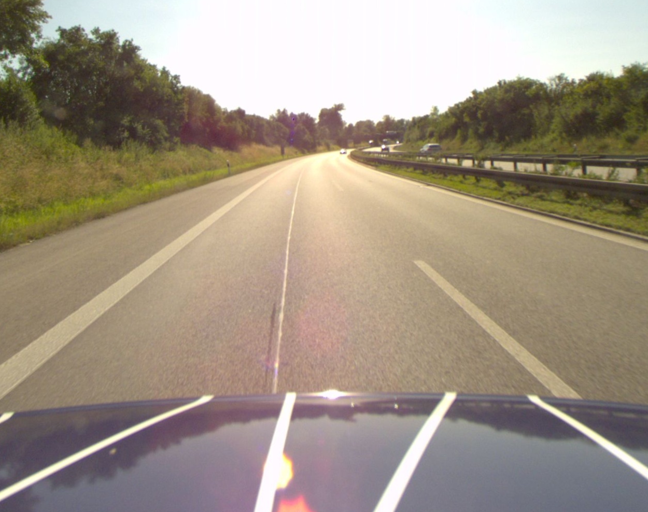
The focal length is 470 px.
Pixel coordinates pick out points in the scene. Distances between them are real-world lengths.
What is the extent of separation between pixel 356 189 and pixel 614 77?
3204cm

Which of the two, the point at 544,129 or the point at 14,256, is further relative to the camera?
the point at 544,129

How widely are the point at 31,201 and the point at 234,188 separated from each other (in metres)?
8.79

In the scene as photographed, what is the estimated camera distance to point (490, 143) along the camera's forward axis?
6074cm

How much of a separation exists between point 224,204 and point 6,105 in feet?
44.6

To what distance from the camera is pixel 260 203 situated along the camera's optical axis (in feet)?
48.5

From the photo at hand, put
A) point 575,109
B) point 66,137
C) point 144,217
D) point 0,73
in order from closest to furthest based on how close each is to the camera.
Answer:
point 144,217
point 66,137
point 0,73
point 575,109

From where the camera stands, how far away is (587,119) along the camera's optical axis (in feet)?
136

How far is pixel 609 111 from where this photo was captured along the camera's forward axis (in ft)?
125

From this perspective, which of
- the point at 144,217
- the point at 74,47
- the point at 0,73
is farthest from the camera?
the point at 74,47

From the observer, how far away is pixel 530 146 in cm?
4855

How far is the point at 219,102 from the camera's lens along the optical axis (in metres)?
59.5

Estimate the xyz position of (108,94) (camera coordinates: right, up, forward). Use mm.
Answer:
(-15813, 11565, 31741)

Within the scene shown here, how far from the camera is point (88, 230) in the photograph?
1015 cm

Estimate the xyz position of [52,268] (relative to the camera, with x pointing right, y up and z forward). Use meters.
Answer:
(-4.09, -0.18, 6.97)

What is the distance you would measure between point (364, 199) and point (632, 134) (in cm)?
2908

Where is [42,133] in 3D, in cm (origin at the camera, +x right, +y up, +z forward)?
(-1221, 516, 1894)

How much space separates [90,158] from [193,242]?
51.7 ft

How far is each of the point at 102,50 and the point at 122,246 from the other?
24.8 meters

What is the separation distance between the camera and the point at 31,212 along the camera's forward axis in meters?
13.6

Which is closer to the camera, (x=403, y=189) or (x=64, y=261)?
(x=64, y=261)

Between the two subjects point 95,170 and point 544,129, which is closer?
point 95,170

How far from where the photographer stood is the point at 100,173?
19.7 meters
